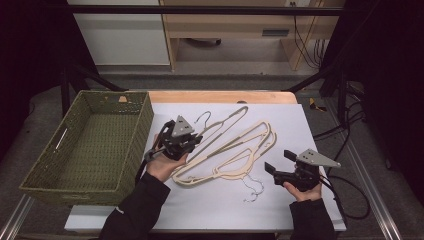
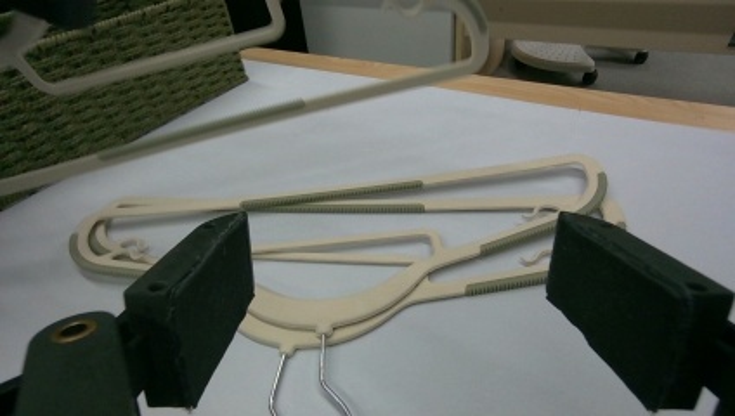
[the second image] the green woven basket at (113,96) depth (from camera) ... 40 centimetres
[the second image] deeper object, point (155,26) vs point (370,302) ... Point (155,26)
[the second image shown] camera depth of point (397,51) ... 160 centimetres
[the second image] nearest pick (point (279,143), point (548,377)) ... Point (548,377)
